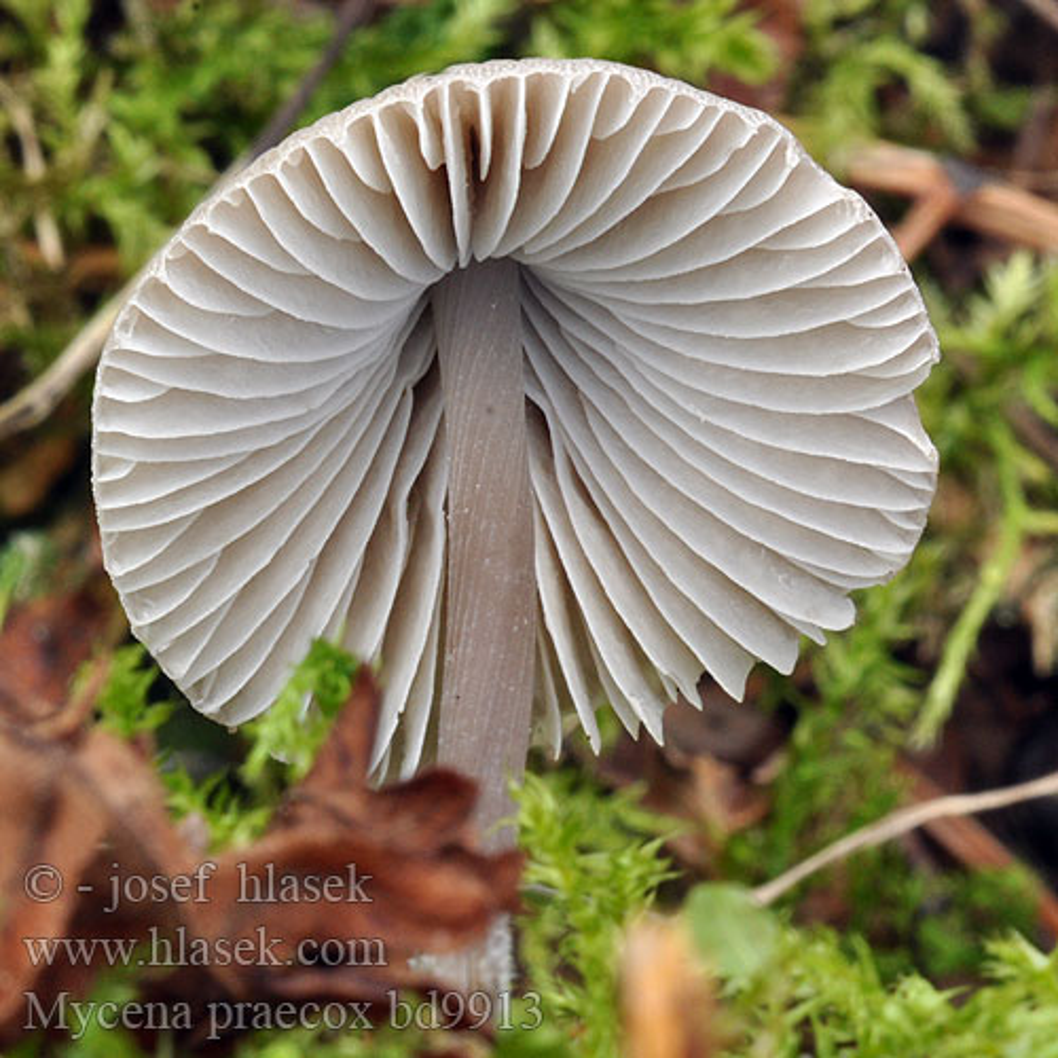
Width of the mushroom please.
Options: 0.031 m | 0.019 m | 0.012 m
0.031 m
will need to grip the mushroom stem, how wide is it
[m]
0.003 m
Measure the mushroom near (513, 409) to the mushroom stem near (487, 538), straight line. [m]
0.005 m
